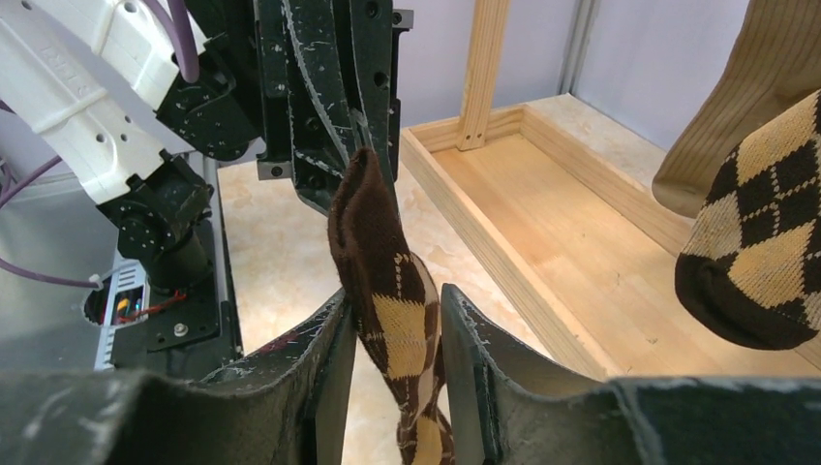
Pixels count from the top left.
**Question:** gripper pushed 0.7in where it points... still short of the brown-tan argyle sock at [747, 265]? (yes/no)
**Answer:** yes

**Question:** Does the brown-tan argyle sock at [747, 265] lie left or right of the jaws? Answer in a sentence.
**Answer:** For the brown-tan argyle sock at [747, 265], it's right.

